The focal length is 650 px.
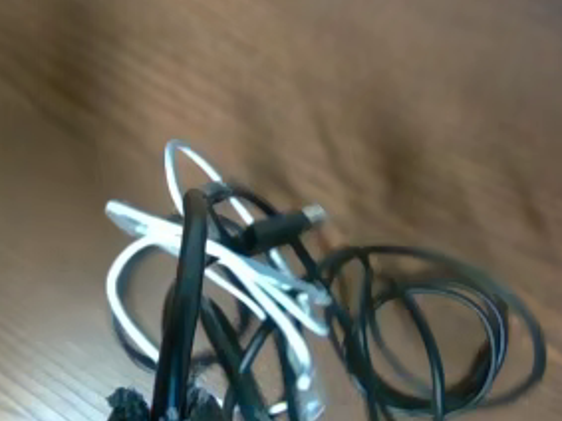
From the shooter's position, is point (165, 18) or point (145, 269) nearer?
point (145, 269)

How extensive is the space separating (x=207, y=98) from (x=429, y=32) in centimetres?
14.8

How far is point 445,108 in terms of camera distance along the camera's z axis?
0.432 m

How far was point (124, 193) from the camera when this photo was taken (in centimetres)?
41.7

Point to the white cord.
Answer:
(223, 279)

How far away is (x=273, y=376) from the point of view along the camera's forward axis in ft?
1.299

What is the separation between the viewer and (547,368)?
0.403 meters

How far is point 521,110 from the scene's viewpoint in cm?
43.2

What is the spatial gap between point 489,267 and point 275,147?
0.481ft

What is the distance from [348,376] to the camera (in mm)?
399

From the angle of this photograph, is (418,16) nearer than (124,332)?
No

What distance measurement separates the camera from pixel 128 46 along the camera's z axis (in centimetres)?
43.7

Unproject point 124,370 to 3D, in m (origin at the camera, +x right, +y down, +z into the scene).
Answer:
(-0.099, 0.101, 0.396)

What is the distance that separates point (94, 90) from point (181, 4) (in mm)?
85

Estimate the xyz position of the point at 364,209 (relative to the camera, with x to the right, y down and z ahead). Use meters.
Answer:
(0.049, -0.001, 0.418)

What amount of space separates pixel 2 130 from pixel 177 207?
0.450ft

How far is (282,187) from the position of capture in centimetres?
42.0
